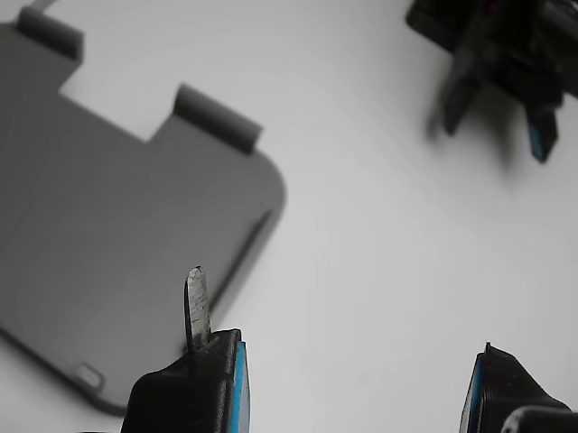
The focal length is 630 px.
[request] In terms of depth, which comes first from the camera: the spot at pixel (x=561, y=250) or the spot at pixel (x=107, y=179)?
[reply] the spot at pixel (x=107, y=179)
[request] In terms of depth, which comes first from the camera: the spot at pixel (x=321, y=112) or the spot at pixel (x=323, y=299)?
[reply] the spot at pixel (x=323, y=299)
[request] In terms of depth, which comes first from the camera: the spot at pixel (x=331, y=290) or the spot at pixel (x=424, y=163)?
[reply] the spot at pixel (x=331, y=290)
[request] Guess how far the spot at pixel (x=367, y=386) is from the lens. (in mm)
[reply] 378 mm
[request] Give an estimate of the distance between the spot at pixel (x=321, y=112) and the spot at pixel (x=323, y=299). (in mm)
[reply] 146 mm
